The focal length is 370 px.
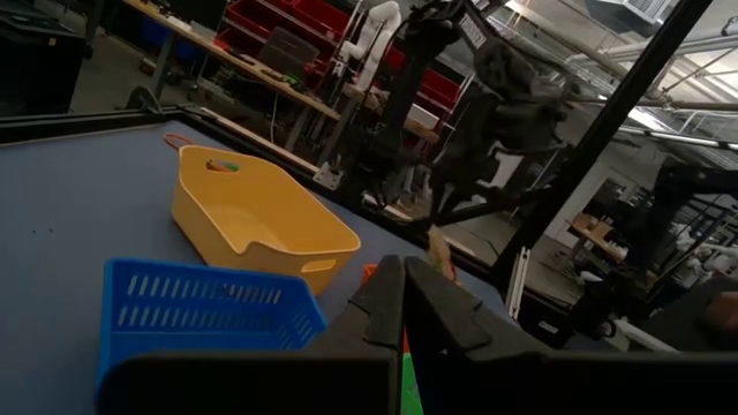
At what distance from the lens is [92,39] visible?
11.112 ft

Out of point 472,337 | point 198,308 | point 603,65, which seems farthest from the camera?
point 603,65

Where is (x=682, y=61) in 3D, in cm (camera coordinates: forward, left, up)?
(373.1, -314.4, 150.7)

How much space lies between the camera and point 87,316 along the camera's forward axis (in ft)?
0.88

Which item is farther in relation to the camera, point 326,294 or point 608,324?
point 608,324

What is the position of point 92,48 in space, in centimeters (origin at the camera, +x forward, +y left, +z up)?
(360.8, 272.5, 158.2)

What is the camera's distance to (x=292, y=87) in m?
2.81

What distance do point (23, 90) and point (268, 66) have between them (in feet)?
5.59

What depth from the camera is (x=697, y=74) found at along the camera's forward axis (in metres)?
3.70

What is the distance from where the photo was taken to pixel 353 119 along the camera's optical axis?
272.7 centimetres

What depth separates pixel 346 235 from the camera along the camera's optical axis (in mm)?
438

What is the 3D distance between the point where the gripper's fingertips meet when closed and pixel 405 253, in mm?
604

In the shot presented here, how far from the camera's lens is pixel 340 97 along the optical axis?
9.111 ft

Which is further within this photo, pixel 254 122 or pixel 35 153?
pixel 254 122

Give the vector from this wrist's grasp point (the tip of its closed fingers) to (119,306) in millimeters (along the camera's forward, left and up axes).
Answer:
(155, 191, -49)

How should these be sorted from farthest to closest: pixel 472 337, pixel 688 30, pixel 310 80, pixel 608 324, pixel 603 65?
pixel 603 65, pixel 310 80, pixel 608 324, pixel 688 30, pixel 472 337

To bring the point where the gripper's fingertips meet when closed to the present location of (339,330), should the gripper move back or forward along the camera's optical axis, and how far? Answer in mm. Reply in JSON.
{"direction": "back", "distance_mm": 45}

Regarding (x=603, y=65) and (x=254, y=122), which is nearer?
(x=254, y=122)

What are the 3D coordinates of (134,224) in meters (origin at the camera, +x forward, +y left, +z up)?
(0.386, 0.247, -0.014)

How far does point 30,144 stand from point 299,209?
30.6cm

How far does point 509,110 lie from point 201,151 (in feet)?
1.28

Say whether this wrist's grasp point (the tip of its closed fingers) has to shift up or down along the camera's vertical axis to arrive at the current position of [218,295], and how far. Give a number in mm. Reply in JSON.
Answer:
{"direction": "down", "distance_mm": 51}

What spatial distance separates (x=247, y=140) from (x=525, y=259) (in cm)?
63.2

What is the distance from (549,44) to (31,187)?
503.7cm

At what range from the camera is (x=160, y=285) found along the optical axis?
27.7 centimetres

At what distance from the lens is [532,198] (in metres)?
0.75

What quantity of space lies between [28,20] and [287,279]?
2406mm
